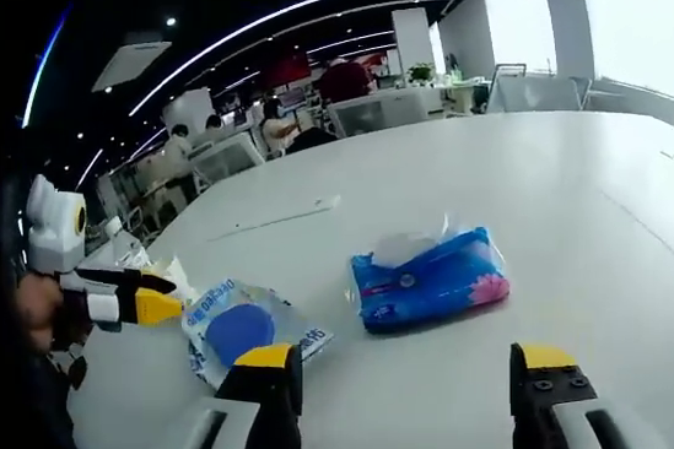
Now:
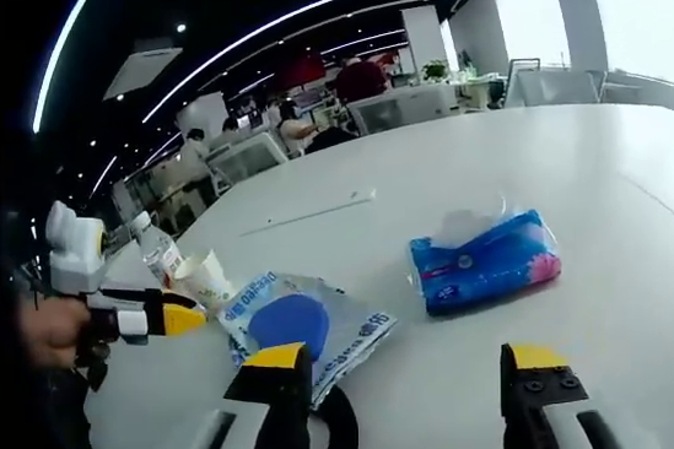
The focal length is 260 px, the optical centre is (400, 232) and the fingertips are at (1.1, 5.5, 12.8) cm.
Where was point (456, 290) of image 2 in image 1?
[392, 309]
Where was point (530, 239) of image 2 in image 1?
[479, 258]
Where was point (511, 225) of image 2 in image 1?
[457, 243]
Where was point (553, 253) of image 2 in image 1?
[501, 273]
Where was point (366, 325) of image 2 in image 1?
[303, 340]
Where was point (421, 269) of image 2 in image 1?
[361, 286]
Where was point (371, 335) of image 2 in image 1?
[306, 350]
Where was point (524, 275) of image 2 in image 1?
[467, 297]
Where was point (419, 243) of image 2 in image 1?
[360, 260]
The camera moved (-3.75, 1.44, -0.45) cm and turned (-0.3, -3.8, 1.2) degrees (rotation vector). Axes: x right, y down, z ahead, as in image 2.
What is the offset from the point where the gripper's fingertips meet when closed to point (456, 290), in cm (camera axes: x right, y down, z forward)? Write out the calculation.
Match in image 1: (392, 309)
Lens distortion: small
Corrected for the turn = (392, 309) rotated by (0.3, 3.8, -1.2) degrees = (411, 308)
Shift in x = 411 - 456 = -45 px
Pixels from centre = 411 - 400 = 11 px
Depth = (focal length · move right - pixels from centre · move ahead) / shift = (260 · (-3.75) - 11 · (-0.45)) / (-45) = (-975 - (-4.95)) / (-45) = -970.05 / (-45) = 21.6 cm
Right of the camera ≈ 4.8 cm
Down from the camera ≈ 5.0 cm
From the fingertips = (right, down, depth) - fingertips = (4.8, 5.0, 21.6) - (1.1, 5.5, 12.8) = (3.7, -0.5, 8.8) cm
Would closing now pinch that exact spot? no
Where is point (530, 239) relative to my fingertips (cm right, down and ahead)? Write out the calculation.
Match in image 1: (479, 258)
Lens distortion: too large to triangulate
Depth ≈ 22.7 cm
Right of the camera ≈ 12.6 cm
Down from the camera ≈ 0.7 cm
From the fingertips = (right, down, depth) - fingertips = (12.6, 0.7, 22.7) - (1.1, 5.5, 12.8) = (11.5, -4.8, 9.9) cm
Would closing now pinch that exact spot? no
